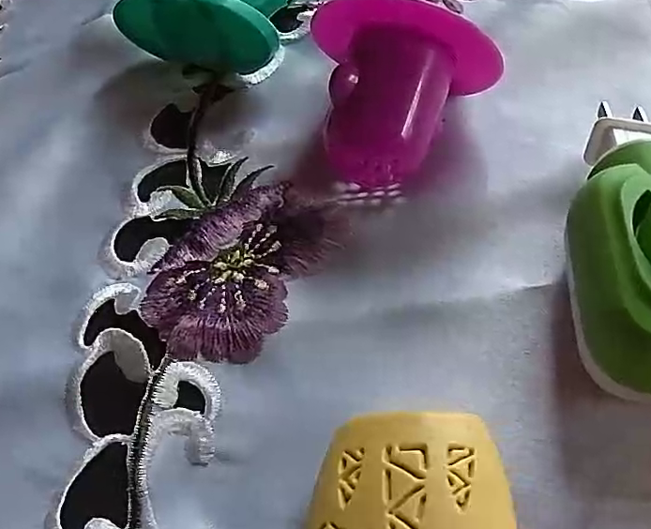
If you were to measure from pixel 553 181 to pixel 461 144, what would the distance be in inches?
1.19

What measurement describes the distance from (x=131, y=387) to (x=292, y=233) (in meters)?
0.060

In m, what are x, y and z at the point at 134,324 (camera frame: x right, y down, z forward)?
(-0.052, 0.014, 0.151)

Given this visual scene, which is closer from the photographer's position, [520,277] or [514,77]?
[520,277]

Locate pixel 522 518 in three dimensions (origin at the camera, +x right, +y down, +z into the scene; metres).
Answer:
(0.043, 0.055, 0.112)

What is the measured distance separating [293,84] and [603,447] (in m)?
0.153

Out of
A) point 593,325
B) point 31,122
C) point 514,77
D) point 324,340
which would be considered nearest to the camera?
point 593,325

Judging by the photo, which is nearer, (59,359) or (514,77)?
(59,359)

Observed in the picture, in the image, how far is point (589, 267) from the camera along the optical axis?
0.388 ft

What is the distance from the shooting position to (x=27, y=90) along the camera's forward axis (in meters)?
0.222

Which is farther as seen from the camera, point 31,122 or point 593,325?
point 31,122

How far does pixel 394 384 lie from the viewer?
13.4 centimetres

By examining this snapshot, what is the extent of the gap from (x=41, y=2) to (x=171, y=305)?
231mm

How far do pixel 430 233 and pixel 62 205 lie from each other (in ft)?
0.395

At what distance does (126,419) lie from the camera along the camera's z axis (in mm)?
137

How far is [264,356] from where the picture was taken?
0.142 m

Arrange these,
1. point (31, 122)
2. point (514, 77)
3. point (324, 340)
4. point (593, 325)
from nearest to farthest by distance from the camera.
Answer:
point (593, 325), point (324, 340), point (514, 77), point (31, 122)

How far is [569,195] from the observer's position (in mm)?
159

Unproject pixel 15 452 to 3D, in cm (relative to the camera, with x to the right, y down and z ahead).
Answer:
(-8.7, 4.5, 13.6)

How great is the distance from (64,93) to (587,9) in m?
0.212

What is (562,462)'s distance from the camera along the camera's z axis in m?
0.118

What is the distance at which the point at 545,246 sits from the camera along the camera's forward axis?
0.150 metres

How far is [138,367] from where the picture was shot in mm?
144
